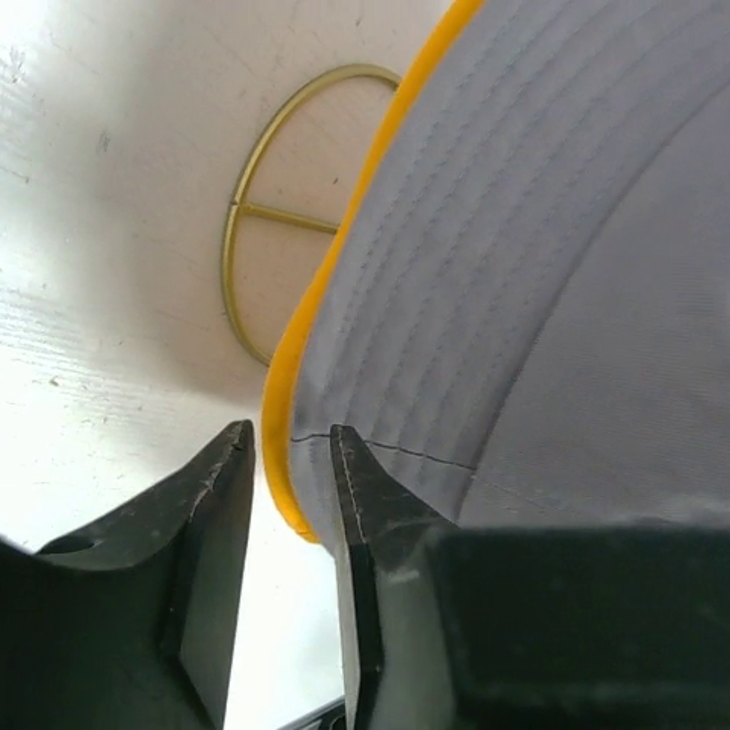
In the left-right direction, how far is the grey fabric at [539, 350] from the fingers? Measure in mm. 56 millimetres right
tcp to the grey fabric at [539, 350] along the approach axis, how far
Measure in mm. About 6 millimetres
